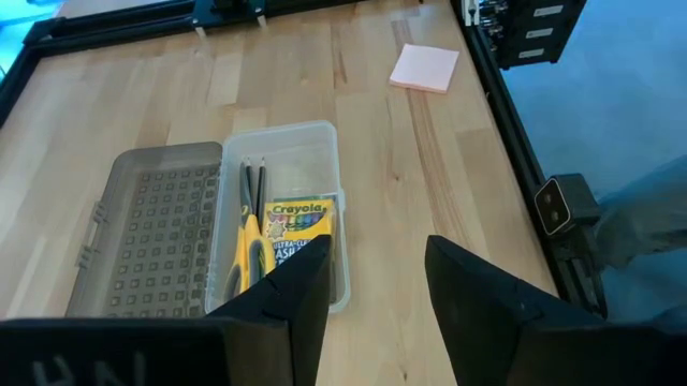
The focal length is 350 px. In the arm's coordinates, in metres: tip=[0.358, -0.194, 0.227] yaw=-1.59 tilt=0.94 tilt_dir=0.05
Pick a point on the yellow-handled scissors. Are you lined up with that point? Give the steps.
Yellow-handled scissors: pixel (249, 252)
Where the gripper would land, going straight down: (386, 366)
Gap right in the picture ≈ -0.121 m
Gap up in the picture ≈ 0.094 m
Picture right, in the arm's axes = (cos(yaw), sin(yaw)) = (cos(-1.59), sin(-1.59)) = (-0.019, -1.000)
Picture up, in the arm's axes = (-sin(yaw), cos(yaw)) = (1.000, -0.019)
Move = gap right × picture right + gap up × picture up = -0.121 × (-0.019, -1.000) + 0.094 × (1.000, -0.019) = (0.096, 0.119) m
Target = tip + move = (0.358, -0.194) + (0.096, 0.119) = (0.454, -0.075) m
Length of the move = √(0.096² + 0.119²) = 0.153 m
Lined up (within 0.02 m)? 0.153 ≥ 0.02, so no
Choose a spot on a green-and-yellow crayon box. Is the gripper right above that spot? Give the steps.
Green-and-yellow crayon box: pixel (297, 232)
Where the gripper would land, going straight down: (386, 366)
Gap right in the picture ≈ -0.077 m
Gap up in the picture ≈ 0.114 m
Picture right, in the arm's axes = (cos(yaw), sin(yaw)) = (cos(-1.59), sin(-1.59)) = (-0.019, -1.000)
Picture up, in the arm's axes = (-sin(yaw), cos(yaw)) = (1.000, -0.019)
Move = gap right × picture right + gap up × picture up = -0.077 × (-0.019, -1.000) + 0.114 × (1.000, -0.019) = (0.115, 0.075) m
Target = tip + move = (0.358, -0.194) + (0.115, 0.075) = (0.473, -0.119) m
Length of the move = √(0.115² + 0.075²) = 0.137 m
Lined up (within 0.02 m)? 0.137 ≥ 0.02, so no
